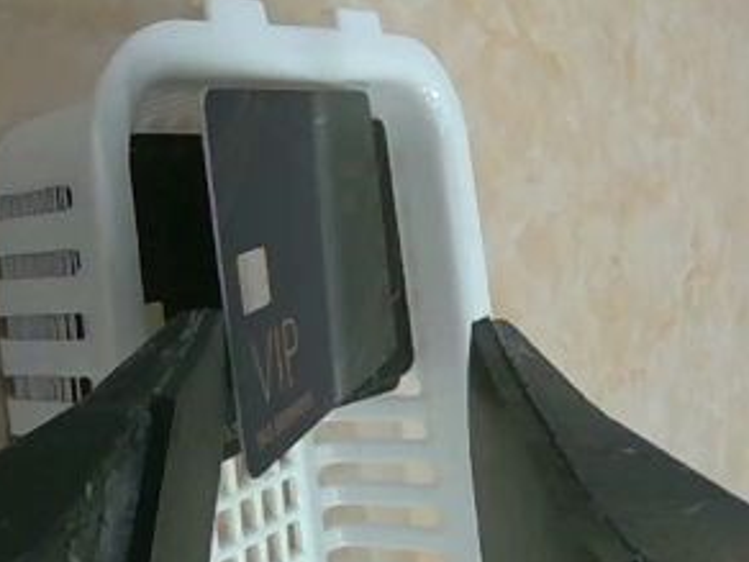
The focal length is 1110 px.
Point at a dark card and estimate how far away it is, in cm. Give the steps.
Location: (298, 242)
Opposite edges: (289, 87), (326, 414)
Span in pixels = sqrt((326 - 289)**2 + (414 - 87)**2) = 329 px
Real span ~ 5.5 cm
Depth = focal length * real span / span in pixels = 1110 * 5.5 / 329 = 18.6 cm
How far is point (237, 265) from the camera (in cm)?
16.0
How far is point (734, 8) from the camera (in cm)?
56.6
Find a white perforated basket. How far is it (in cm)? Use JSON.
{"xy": [439, 139], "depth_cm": 23.1}
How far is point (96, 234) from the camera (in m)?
0.156
